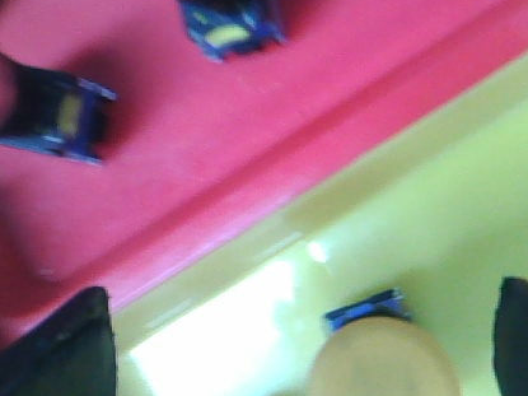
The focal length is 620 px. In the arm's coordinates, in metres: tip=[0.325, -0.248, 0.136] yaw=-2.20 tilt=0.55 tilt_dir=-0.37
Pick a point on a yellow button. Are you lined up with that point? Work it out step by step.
Yellow button: pixel (383, 383)
Where the gripper would land: (345, 312)
Error right in the picture ~ 0.010 m
Error up in the picture ~ -0.017 m
Picture right, in the arm's axes = (cos(yaw), sin(yaw)) = (cos(-2.20), sin(-2.20)) = (-0.589, -0.808)
Picture up, in the arm's axes = (-sin(yaw), cos(yaw)) = (0.808, -0.589)
Move = error right * picture right + error up * picture up = 0.010 * (-0.589, -0.808) + (-0.017) * (0.808, -0.589) = (-0.020, 0.002) m
Goal = tip + move = (0.325, -0.248) + (-0.020, 0.002) = (0.305, -0.246) m
Length of the move = sqrt((-0.020)**2 + 0.002**2) = 0.02010 m
Lined up (within 0.02 m)? 0.02010 >= 0.02, so no
